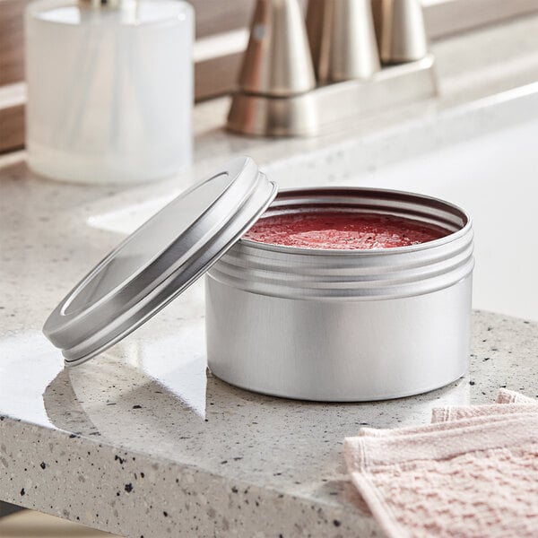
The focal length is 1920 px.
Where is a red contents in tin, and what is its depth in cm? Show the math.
Location: (342, 230)
Edges: (248, 230), (449, 232)
Size in pixels = √((449 − 248)² + (232 − 230)²) = 201 px
Real size ≈ 6.6 cm
Depth = focal length × real size / size in pixels = 1920 × 6.6 / 201 = 63.0 cm
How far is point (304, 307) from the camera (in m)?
0.584
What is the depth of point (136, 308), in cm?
58.7
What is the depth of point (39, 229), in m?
0.796
